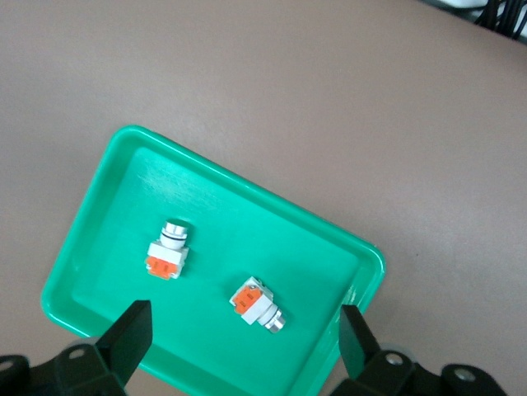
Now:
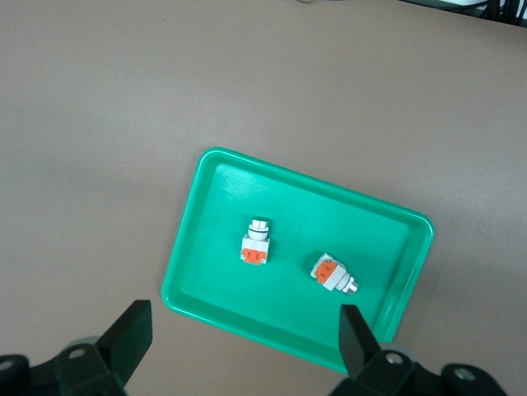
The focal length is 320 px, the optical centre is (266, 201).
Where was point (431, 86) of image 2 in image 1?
[406, 94]
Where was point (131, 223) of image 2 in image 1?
[20, 204]
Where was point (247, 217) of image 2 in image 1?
[164, 218]
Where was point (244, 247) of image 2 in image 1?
[150, 255]
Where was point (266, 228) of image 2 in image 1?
[183, 236]
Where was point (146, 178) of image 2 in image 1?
[47, 150]
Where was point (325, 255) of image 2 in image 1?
[251, 279]
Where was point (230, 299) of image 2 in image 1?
hidden
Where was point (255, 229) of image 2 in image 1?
[169, 235]
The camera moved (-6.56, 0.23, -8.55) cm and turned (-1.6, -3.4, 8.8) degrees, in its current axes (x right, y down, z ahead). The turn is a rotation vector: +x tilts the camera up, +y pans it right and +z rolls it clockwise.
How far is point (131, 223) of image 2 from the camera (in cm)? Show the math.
Same point in image 1: (20, 204)
Lens distortion: small
Corrected for the turn = (20, 204) rotated by (1.6, 3.4, -8.8) degrees = (52, 230)
Parallax in x = 52 - 131 = -79 px
Pixels from centre = 52 - 266 = -214 px
Depth = (focal length · move right - pixels from centre · move ahead) / parallax = (320 · (-6.56) - (-214) · (-8.55)) / (-79) = (-2099.2 - 1829.7) / (-79) = -3928.9 / (-79) = 49.7 cm
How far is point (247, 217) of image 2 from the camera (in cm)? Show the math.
Same point in image 1: (164, 218)
Lens distortion: small
Corrected for the turn = (164, 218) rotated by (1.6, 3.4, -8.8) degrees = (188, 223)
Parallax in x = 188 - 247 = -59 px
Pixels from centre = 188 - 266 = -78 px
Depth = (focal length · move right - pixels from centre · move ahead) / parallax = (320 · (-6.56) - (-78) · (-8.55)) / (-59) = (-2099.2 - 666.9) / (-59) = -2766.1 / (-59) = 46.9 cm
